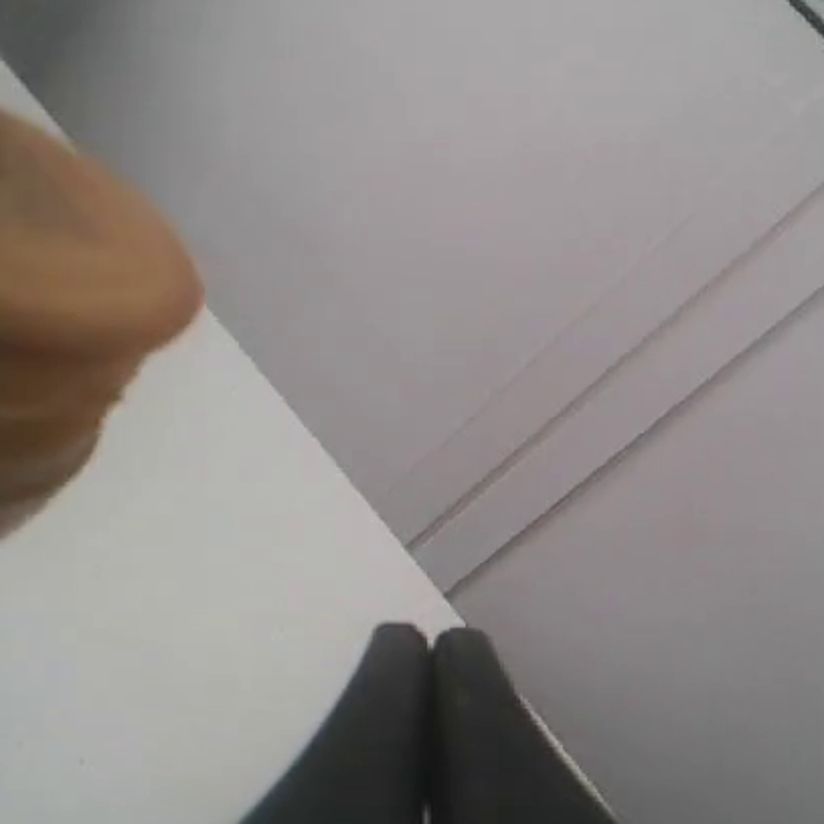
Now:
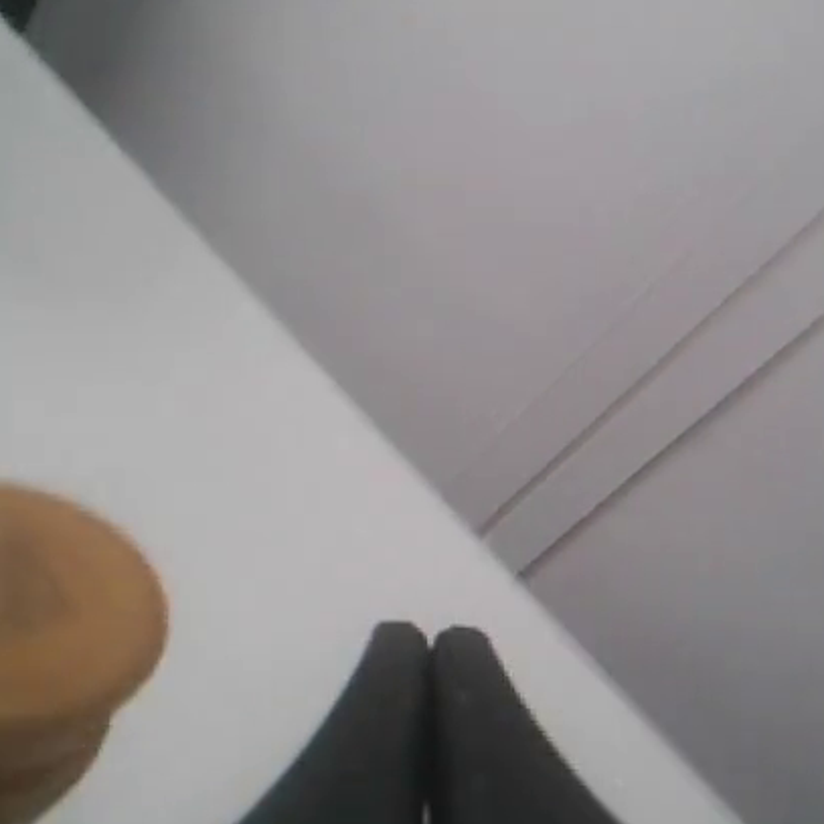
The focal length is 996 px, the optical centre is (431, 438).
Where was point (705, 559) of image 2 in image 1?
[634, 584]
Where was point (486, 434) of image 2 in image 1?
[419, 451]
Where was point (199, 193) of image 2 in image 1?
hidden
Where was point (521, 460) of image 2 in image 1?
[452, 479]
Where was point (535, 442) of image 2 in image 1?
[468, 461]
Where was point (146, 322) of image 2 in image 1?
hidden
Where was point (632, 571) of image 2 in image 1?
[560, 596]
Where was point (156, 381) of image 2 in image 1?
hidden
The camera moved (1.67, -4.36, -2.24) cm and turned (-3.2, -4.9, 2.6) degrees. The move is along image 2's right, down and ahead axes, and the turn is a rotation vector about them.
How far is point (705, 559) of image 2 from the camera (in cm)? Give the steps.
In image 1: (634, 584)
Lens distortion: small
With the camera's turn undone = (634, 584) rotated by (3.2, 4.9, -2.6) degrees = (728, 519)
Shift in y = 519 - 559 = -40 px
Pixels from centre = 519 - 438 = 81 px
Depth = (focal length * move down - pixels from centre * move ahead) / shift = (996 * (-4.36) - 81 * (-2.24)) / (-40) = (-4342.56 - (-181.44)) / (-40) = -4161.12 / (-40) = 104.0 cm
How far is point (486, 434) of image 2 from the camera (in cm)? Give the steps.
In image 1: (419, 451)
Lens distortion: small
With the camera's turn undone = (419, 451) rotated by (3.2, 4.9, -2.6) degrees = (504, 394)
Shift in y = 394 - 434 = -40 px
Pixels from centre = 394 - 438 = -44 px
Depth = (focal length * move down - pixels from centre * move ahead) / shift = (996 * (-4.36) - (-44) * (-2.24)) / (-40) = (-4342.56 - 98.56) / (-40) = -4441.12 / (-40) = 111.0 cm
